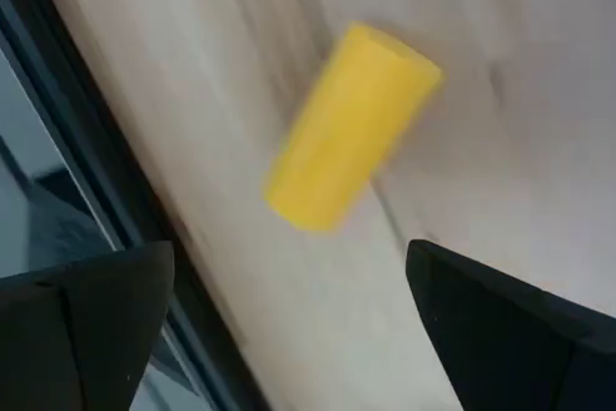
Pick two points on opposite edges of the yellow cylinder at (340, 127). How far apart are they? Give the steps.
Real span ~ 2.9 cm
Edge pixels: (306, 105), (385, 158)
Span in pixels = sqrt((385 - 306)**2 + (158 - 105)**2) = 95 px
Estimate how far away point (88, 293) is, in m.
0.07
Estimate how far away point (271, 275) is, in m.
0.18
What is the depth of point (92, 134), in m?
0.17
